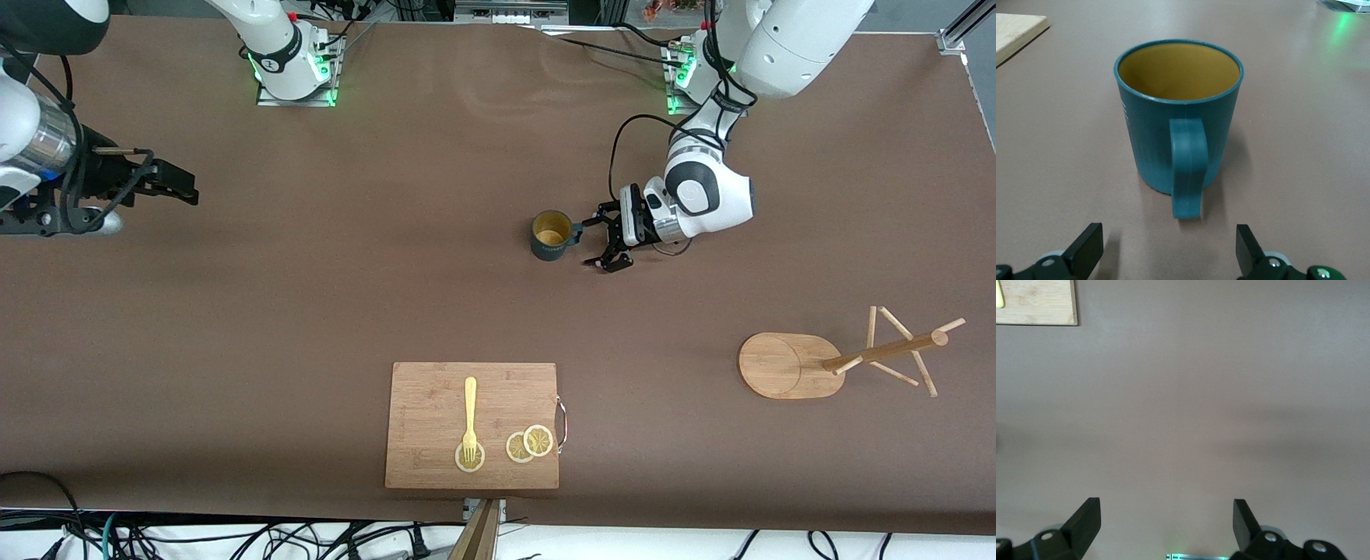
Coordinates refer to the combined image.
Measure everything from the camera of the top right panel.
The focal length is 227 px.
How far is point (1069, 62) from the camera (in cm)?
33.9
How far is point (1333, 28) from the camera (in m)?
0.492
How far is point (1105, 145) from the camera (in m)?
0.221
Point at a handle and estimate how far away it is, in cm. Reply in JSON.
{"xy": [1188, 166], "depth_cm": 11.5}
